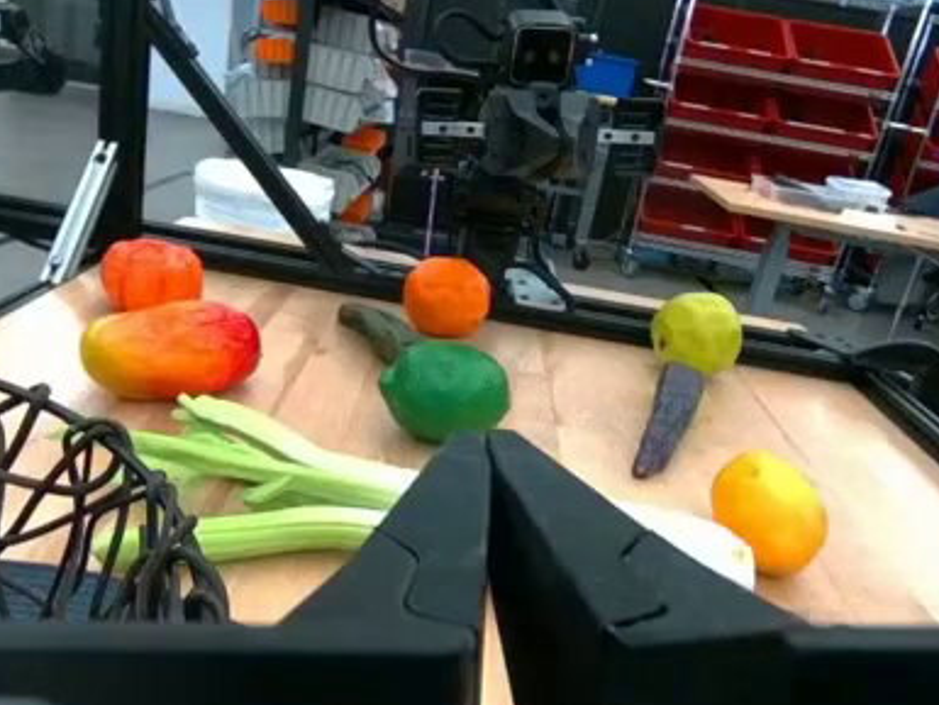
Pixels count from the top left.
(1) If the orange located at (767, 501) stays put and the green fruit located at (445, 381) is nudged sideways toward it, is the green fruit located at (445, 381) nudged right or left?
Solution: right
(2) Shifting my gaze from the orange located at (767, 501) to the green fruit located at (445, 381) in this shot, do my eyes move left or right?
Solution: left
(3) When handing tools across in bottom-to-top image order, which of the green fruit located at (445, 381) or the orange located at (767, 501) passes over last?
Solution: the green fruit
